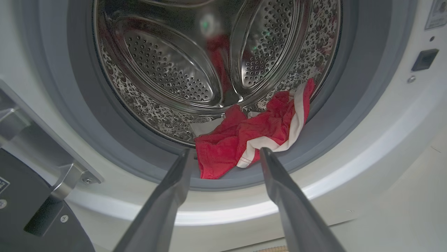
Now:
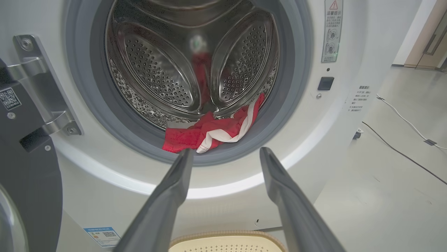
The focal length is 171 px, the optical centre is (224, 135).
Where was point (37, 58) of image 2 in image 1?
[13, 110]
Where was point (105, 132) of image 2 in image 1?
[128, 172]
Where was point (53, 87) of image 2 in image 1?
[48, 138]
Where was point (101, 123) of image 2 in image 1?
[121, 166]
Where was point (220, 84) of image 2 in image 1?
[242, 68]
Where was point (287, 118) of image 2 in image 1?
[363, 115]
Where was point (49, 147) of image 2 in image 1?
[65, 217]
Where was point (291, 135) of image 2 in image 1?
[366, 135]
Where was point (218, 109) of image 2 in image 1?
[242, 98]
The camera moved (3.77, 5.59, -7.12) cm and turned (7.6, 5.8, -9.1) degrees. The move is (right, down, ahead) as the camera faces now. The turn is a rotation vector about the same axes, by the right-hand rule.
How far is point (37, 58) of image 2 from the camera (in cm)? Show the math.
Match in image 1: (13, 110)
Lens distortion: too large to triangulate
Estimated depth ≈ 18.1 cm
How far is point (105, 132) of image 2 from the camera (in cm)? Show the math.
Match in image 1: (128, 172)
Lens distortion: small
With the camera's turn undone = (128, 172) rotated by (-7.6, -5.8, 9.1) degrees = (93, 181)
Parallax in y = 181 − 132 = 49 px
Pixels from centre = 181 − 135 = 46 px
Depth = (focal length × move down − pixels from centre × move ahead) ÷ parallax = (171 × 5.59 − 46 × (-7.12)) ÷ 49 = (955.89 − (-327.52)) ÷ 49 = 1283.41 ÷ 49 = 26.2 cm
